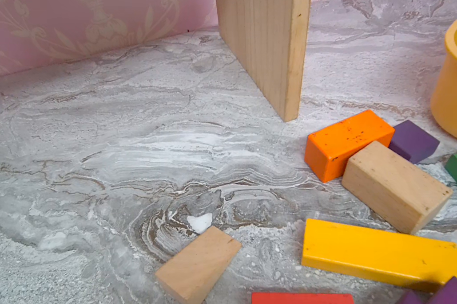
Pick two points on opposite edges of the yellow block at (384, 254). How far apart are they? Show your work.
Physical span ≈ 3.1 cm
Edges: (380, 281), (388, 231)
Apparent span = √((388 − 380)² + (281 − 231)²) = 51 px
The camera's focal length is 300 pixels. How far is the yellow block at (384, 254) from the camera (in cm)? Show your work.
Distance = focal length × physical span / apparent span = 300 × 3.1 / 51 = 18.2 cm
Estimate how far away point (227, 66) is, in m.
0.37
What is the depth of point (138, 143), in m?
0.32
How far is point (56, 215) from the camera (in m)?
0.28
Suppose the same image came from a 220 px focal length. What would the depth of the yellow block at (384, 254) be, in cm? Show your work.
Distance = focal length × physical span / apparent span = 220 × 3.1 / 51 = 13.4 cm
